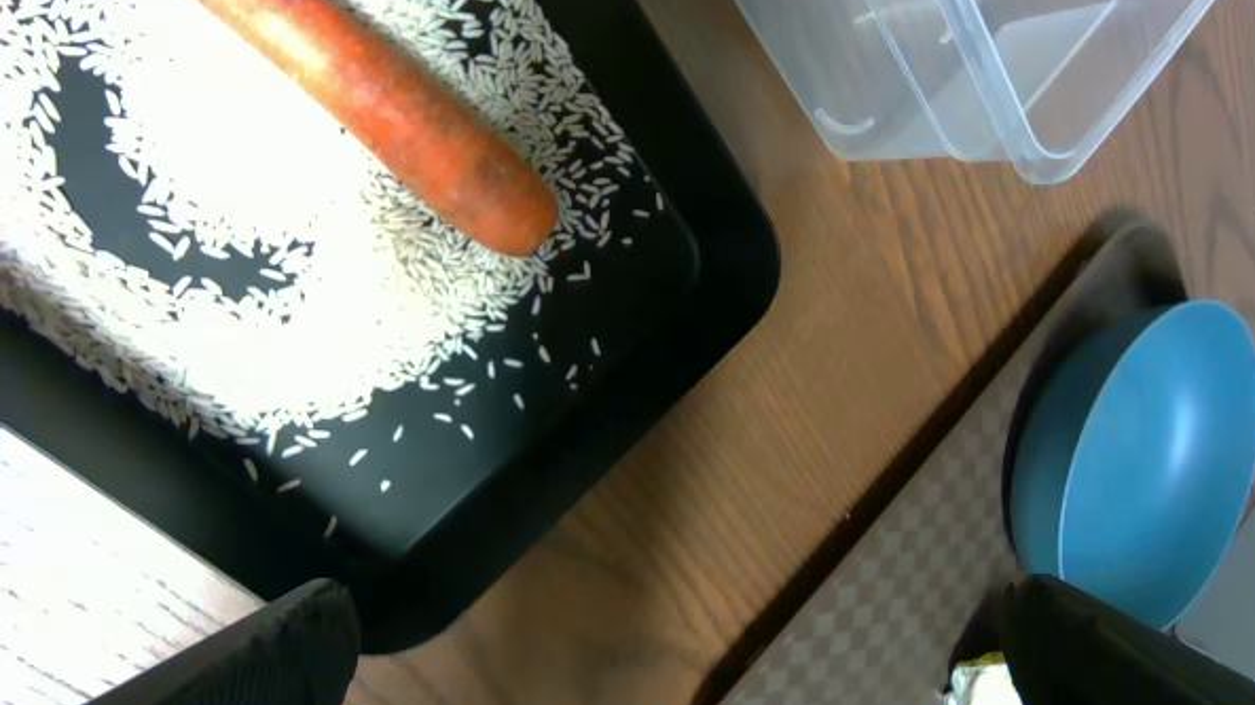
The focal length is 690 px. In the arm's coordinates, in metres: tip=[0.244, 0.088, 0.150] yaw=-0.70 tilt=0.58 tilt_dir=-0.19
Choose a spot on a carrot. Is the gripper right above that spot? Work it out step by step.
Carrot: at (449, 157)
Where the gripper would land: (446, 393)
Offset right in the picture ≈ -0.002 m
Offset up in the picture ≈ 0.073 m
Picture right, in the arm's axes = (cos(yaw), sin(yaw)) = (cos(-0.70), sin(-0.70)) = (0.765, -0.644)
Picture up, in the arm's axes = (-sin(yaw), cos(yaw)) = (0.644, 0.765)
Move = offset right · picture right + offset up · picture up = -0.002 · (0.765, -0.644) + 0.073 · (0.644, 0.765) = (0.045, 0.057) m
New position = tip + move = (0.244, 0.088) + (0.045, 0.057) = (0.289, 0.145) m
Length of the move = √(0.045² + 0.057²) = 0.073 m
Lined up (within 0.02 m)? 0.073 ≥ 0.02, so no
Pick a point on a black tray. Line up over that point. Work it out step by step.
Black tray: at (415, 557)
Where the gripper would land: (446, 393)
Offset right in the picture ≈ -0.014 m
Offset up in the picture ≈ -0.055 m
Picture right, in the arm's axes = (cos(yaw), sin(yaw)) = (cos(-0.70), sin(-0.70)) = (0.765, -0.644)
Picture up, in the arm's axes = (-sin(yaw), cos(yaw)) = (0.644, 0.765)
Move = offset right · picture right + offset up · picture up = -0.014 · (0.765, -0.644) + (-0.055) · (0.644, 0.765) = (-0.046, -0.033) m
New position = tip + move = (0.244, 0.088) + (-0.046, -0.033) = (0.198, 0.055) m
Length of the move = √((-0.046)² + (-0.033)²) = 0.057 m
Lined up to begin with (within 0.02 m)? 0.057 ≥ 0.02, so no
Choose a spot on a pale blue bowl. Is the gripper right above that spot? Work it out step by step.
Pale blue bowl: at (1139, 437)
Where the gripper would land: (446, 393)
Offset right in the picture ≈ 0.412 m
Offset up in the picture ≈ -0.065 m
Picture right, in the arm's axes = (cos(yaw), sin(yaw)) = (cos(-0.70), sin(-0.70)) = (0.765, -0.644)
Picture up, in the arm's axes = (-sin(yaw), cos(yaw)) = (0.644, 0.765)
Move = offset right · picture right + offset up · picture up = 0.412 · (0.765, -0.644) + (-0.065) · (0.644, 0.765) = (0.273, -0.315) m
New position = tip + move = (0.244, 0.088) + (0.273, -0.315) = (0.517, -0.227) m
Length of the move = √(0.273² + (-0.315)²) = 0.417 m
Lined up (within 0.02 m)? 0.417 ≥ 0.02, so no
